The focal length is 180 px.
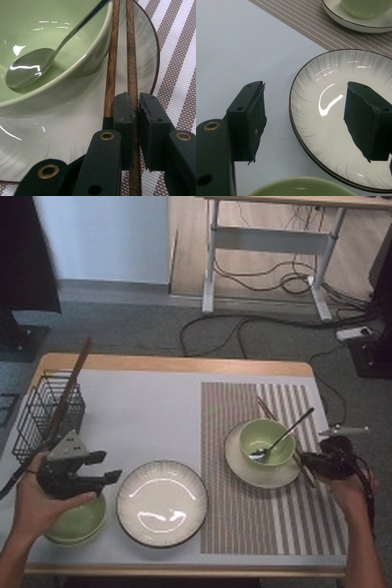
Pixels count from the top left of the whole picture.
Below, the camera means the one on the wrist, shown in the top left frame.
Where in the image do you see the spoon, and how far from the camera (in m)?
[33,65], 0.152 m

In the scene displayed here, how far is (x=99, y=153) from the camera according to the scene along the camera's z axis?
61 mm

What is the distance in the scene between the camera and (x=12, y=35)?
0.163 metres

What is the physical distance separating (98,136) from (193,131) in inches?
3.67

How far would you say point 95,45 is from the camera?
3.39 inches

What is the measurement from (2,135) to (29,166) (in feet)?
0.133

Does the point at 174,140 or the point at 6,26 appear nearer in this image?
the point at 174,140

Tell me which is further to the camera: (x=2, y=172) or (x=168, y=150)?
(x=2, y=172)

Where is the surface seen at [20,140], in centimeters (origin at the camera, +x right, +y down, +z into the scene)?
(-5.8, 3.3, 14.4)

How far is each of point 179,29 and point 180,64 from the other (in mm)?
41

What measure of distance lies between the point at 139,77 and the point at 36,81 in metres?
0.085

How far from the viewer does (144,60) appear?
0.451ft

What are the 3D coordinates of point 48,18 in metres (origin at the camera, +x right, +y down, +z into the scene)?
(-0.043, -0.071, 0.162)

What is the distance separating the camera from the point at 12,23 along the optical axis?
0.523 ft

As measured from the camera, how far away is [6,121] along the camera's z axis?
6.14 inches

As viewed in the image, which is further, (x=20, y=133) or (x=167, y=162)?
(x=20, y=133)

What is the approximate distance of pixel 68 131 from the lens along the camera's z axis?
14.2cm

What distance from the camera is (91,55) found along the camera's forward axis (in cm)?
8.8
